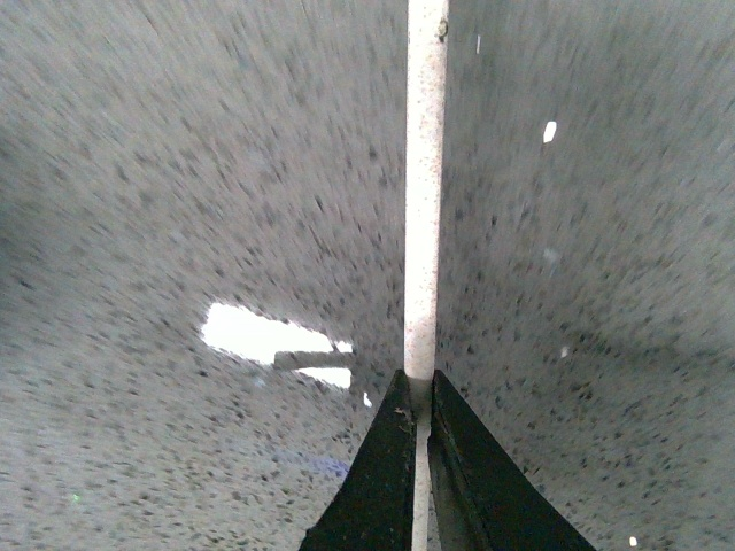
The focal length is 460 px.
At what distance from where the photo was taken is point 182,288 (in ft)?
0.473

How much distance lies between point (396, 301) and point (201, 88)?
0.288ft

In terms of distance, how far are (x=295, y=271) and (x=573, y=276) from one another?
83mm

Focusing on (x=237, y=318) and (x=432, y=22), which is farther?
(x=237, y=318)

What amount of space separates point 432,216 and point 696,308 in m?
0.096

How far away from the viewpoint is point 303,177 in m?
0.138

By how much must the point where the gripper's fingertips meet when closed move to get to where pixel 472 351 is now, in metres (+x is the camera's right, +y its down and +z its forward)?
(0.024, -0.001, 0.038)

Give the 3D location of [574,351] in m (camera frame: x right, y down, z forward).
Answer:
(0.062, 0.021, 0.135)

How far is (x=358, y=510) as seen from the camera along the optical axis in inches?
2.44

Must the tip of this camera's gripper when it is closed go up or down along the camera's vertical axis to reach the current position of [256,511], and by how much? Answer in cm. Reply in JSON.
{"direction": "down", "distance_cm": 5.3}

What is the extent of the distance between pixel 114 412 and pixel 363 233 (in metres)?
0.101

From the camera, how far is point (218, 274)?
14.3cm

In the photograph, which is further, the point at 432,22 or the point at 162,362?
the point at 162,362

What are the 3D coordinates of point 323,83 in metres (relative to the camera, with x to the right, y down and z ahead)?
(-0.013, -0.059, 0.135)

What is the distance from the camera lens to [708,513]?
13.6cm

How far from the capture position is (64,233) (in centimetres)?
14.6

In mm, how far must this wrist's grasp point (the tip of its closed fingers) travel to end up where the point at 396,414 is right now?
19

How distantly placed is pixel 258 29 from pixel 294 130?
3.2 cm

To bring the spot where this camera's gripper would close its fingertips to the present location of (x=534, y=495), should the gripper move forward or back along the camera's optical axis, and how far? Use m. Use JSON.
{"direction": "back", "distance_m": 0.036}

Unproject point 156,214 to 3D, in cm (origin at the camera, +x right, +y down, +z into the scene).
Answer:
(-6.6, -2.1, 14.3)

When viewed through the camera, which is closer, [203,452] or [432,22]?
[432,22]

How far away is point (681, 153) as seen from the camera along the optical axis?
129 mm

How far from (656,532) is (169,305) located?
0.166 metres

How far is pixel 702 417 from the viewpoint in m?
0.134

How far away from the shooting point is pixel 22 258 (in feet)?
0.486
